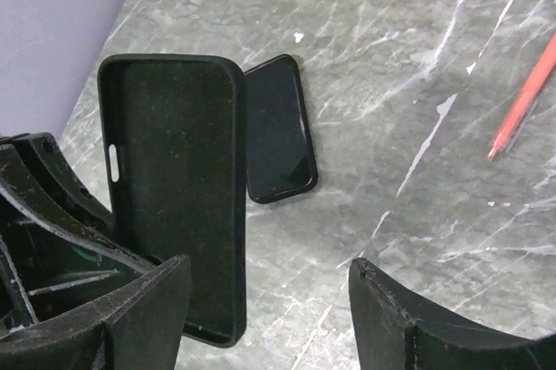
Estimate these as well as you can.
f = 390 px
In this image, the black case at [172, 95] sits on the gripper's left.
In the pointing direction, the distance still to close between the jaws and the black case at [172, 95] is 8 cm.
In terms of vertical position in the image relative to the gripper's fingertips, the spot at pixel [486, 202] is further up.
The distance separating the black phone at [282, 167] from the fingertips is 25 cm.
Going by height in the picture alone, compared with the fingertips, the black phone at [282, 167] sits higher.
